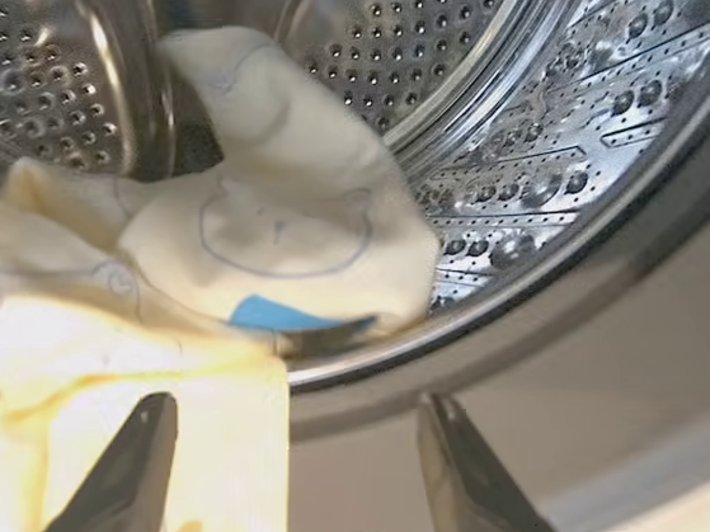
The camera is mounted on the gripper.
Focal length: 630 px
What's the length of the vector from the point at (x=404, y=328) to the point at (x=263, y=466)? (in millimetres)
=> ~78 millimetres
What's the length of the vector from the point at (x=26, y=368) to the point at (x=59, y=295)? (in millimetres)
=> ~25 millimetres
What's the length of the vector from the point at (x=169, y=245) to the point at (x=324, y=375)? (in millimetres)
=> ~74 millimetres
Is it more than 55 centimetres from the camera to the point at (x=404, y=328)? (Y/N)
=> N
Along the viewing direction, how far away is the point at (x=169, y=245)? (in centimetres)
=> Roughly 22.4 centimetres.
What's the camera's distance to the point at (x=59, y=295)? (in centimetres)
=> The point at (x=59, y=295) sits about 19.0 centimetres away.
